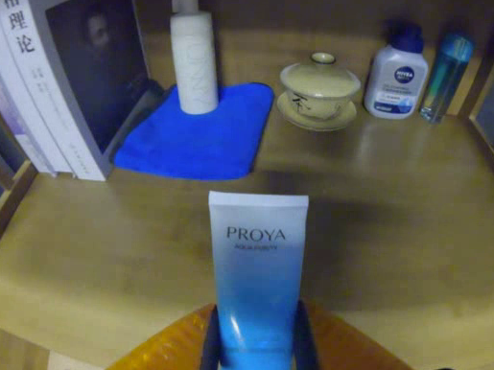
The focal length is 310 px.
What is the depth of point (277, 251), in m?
0.123
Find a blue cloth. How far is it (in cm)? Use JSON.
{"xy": [197, 148], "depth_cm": 28.4}
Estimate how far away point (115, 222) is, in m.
0.243
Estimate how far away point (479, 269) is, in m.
0.206
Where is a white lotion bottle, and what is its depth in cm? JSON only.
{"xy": [192, 42], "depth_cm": 27.2}
